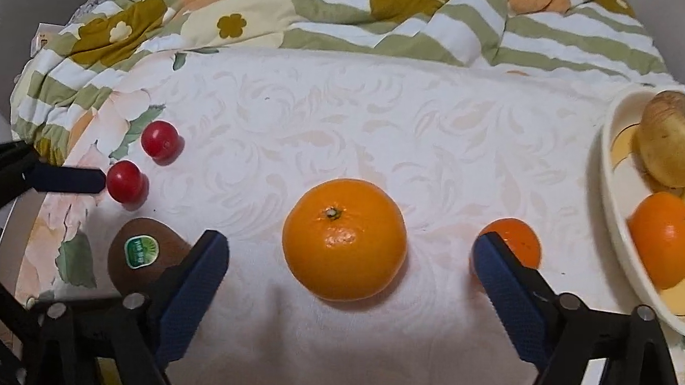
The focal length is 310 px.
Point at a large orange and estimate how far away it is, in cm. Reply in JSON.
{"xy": [344, 238], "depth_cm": 12.4}
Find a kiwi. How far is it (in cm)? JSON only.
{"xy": [144, 251], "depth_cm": 13.3}
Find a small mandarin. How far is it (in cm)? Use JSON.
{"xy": [517, 239], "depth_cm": 12.8}
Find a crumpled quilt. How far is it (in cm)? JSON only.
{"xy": [348, 4], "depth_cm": 60.4}
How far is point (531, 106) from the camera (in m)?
0.210
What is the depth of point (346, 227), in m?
0.126
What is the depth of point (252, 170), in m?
0.203
